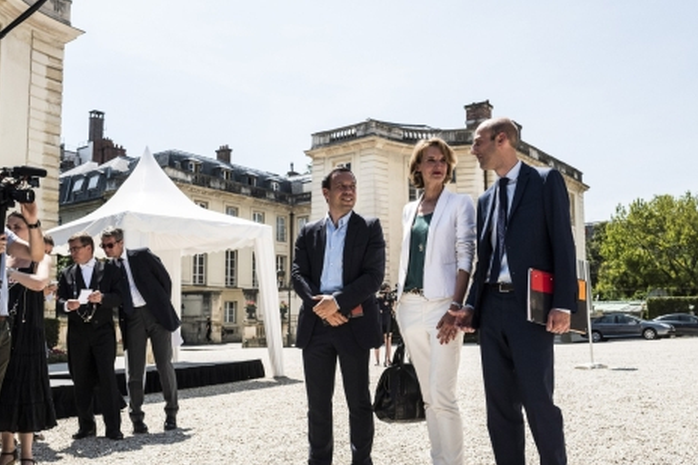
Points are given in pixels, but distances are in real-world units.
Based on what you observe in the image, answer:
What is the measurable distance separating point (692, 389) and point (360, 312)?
7.29 metres

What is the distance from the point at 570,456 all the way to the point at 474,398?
12.3 feet

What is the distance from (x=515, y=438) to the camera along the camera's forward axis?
3477 mm

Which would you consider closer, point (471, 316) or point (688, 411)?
point (471, 316)

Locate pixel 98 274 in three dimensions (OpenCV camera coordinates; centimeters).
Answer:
(-240, 40, 644)

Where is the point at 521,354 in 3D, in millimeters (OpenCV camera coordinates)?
(844, 599, 3364)

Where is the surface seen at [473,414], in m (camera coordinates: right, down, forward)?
(1.30, 1.91, 7.16)

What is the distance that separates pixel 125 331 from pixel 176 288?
6313mm

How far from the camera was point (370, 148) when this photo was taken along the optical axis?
112ft

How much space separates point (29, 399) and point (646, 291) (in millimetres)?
50769

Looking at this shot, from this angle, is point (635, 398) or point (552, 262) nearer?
point (552, 262)

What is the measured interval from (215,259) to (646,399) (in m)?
35.3

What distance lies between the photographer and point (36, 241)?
13.3 ft

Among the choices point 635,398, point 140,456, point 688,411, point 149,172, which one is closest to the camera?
point 140,456

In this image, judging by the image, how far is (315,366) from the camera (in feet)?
13.6

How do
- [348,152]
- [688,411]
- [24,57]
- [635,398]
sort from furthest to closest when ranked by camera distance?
[348,152] > [24,57] > [635,398] > [688,411]

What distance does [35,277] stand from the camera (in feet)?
14.9

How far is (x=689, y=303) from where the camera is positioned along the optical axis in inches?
1483

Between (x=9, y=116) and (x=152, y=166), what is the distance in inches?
244

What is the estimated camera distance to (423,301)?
3882mm

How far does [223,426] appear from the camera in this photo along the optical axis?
6.61 metres

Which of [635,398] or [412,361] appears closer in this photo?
[412,361]

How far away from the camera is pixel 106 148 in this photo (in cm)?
4694
